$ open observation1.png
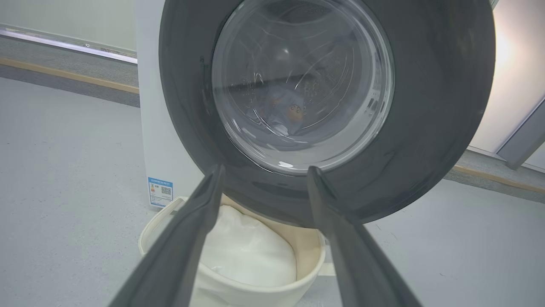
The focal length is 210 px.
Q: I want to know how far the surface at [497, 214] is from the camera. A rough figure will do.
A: 112 cm
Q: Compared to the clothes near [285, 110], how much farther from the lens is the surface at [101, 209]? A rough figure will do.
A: 10 cm
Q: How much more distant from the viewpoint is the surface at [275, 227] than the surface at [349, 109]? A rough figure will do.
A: 14 cm
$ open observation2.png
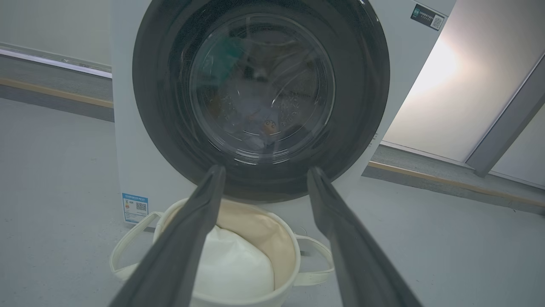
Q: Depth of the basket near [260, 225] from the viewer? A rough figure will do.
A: 57 cm
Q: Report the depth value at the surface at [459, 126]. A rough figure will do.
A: 166 cm
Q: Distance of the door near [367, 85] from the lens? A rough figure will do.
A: 41 cm
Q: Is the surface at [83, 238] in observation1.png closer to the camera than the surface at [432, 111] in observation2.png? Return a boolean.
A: true
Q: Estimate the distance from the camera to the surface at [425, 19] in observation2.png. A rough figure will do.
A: 38 cm
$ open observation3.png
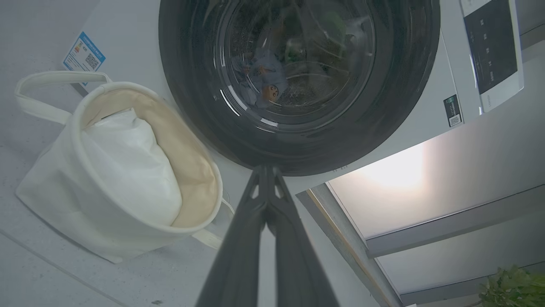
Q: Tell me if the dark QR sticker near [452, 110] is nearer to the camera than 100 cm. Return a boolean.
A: true
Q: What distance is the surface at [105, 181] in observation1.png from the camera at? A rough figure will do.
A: 72 cm
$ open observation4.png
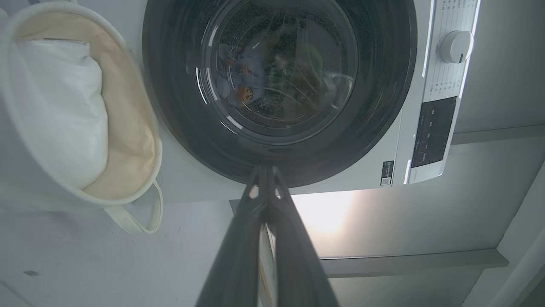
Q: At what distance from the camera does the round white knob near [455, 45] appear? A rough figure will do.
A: 40 cm
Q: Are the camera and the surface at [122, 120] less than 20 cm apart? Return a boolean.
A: false
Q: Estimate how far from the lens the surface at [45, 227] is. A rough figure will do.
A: 41 cm
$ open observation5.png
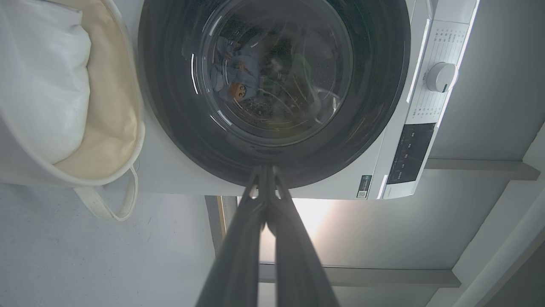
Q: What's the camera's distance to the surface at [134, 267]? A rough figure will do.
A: 75 cm
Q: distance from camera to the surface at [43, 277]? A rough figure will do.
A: 43 cm
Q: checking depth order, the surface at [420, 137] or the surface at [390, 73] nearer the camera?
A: the surface at [390, 73]
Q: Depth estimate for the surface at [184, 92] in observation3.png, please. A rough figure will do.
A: 43 cm
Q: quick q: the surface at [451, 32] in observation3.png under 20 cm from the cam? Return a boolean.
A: false
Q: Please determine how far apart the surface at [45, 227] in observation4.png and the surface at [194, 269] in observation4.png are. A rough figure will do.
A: 68 cm
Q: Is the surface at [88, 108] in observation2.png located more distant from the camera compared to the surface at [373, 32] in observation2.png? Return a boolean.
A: true
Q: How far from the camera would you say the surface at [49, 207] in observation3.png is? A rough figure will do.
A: 32 cm
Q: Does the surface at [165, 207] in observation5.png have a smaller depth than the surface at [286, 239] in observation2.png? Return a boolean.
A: false
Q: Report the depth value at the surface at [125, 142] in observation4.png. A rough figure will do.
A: 44 cm
